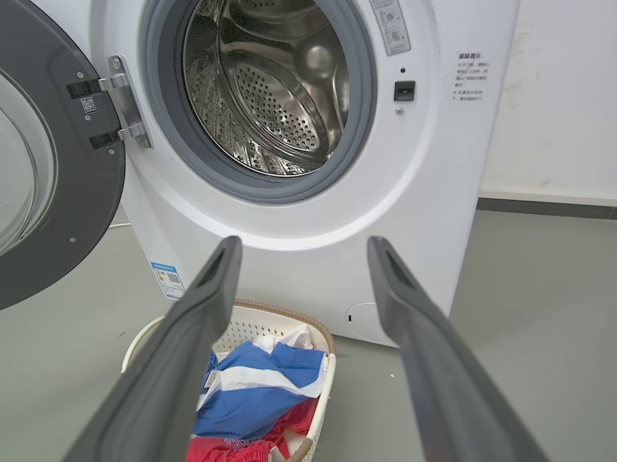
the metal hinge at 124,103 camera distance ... 0.477 metres
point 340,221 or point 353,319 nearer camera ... Point 340,221
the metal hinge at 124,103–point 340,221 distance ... 0.384 metres
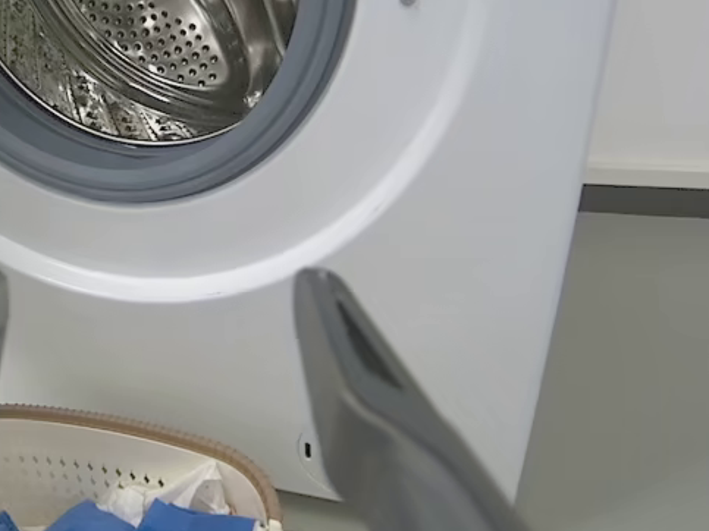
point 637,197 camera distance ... 1.123 metres
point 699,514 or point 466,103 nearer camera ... Point 466,103
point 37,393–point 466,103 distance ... 0.460 metres
